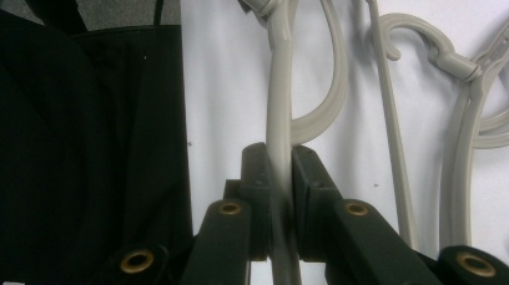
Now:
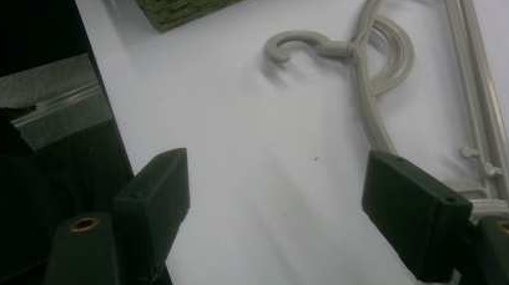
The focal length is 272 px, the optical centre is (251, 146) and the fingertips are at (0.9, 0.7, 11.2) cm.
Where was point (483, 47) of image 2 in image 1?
out of view
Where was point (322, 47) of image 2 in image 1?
[442, 59]
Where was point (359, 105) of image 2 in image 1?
[451, 147]
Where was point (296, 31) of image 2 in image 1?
[419, 20]
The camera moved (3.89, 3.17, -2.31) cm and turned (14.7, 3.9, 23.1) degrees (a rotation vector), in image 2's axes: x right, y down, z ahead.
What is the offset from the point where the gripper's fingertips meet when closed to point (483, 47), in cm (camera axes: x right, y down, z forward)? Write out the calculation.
Same point in image 1: out of view, so can't triangulate
Estimated depth ≈ 24.7 cm
Right of the camera ≈ 21.2 cm
Down from the camera ≈ -9.1 cm
From the fingertips = (right, down, depth) - fingertips = (21.2, -9.1, 24.7) - (0.9, 0.7, 11.2) = (20.3, -9.8, 13.5) cm
Between the fingers? no
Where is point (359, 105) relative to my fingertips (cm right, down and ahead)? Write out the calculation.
Same point in image 1: (451, 147)
Lens distortion: small
Corrected for the turn = (451, 147) rotated by (-14.7, -3.9, -23.1) degrees = (422, 142)
Disparity in x = 422 - 359 = 63 px
Pixels from centre = 422 - 251 = 171 px
Depth = (focal length × move right - pixels from centre × move ahead) / disparity = (272 × 3.89 - 171 × (-2.31)) / 63 = (1058.08 - (-395.01)) / 63 = 1453.09 / 63 = 23.1 cm
Right of the camera = (x - centre x) × depth / focal length = (359 - 251) × 23.1 / 272 = 9.2 cm
Down from the camera = (y - centre y) × depth / focal length = (105 - 146) × 23.1 / 272 = -3.5 cm
From the fingertips = (right, down, depth) - fingertips = (9.2, -3.5, 23.1) - (0.9, 0.7, 11.2) = (8.3, -4.2, 11.9) cm
Between the fingers? no
